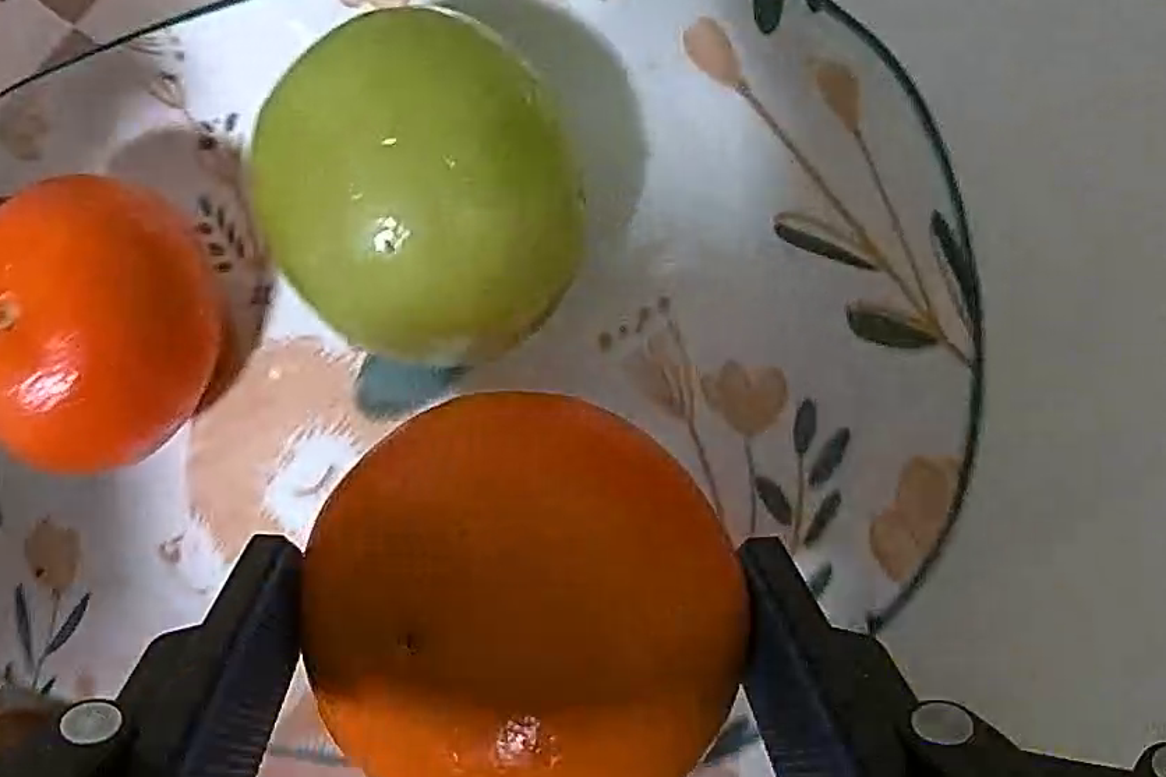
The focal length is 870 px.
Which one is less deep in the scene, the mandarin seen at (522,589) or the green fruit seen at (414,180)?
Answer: the mandarin
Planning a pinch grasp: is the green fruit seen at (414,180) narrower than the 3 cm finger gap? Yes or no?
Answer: no
